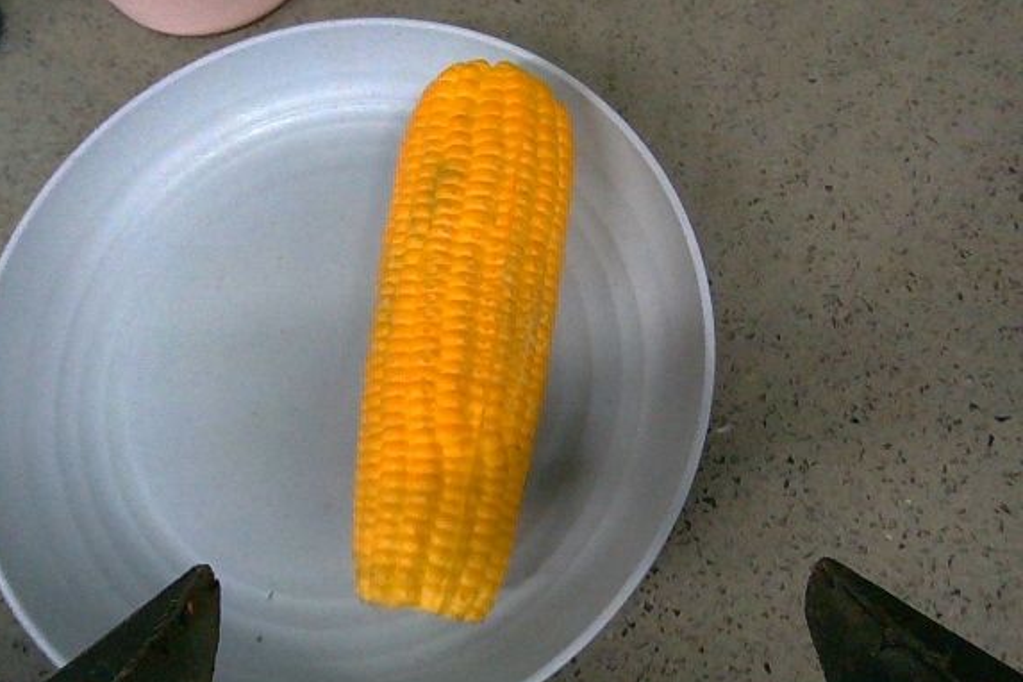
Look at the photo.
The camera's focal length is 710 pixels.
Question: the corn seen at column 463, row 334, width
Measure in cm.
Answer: Approximately 4.6 centimetres

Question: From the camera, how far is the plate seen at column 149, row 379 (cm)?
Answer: Approximately 23.5 centimetres

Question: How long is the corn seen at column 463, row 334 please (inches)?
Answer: Approximately 5.8 inches

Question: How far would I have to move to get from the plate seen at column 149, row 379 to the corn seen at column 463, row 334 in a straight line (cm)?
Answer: Approximately 12.0 centimetres

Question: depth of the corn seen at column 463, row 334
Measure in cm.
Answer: Approximately 17.5 centimetres

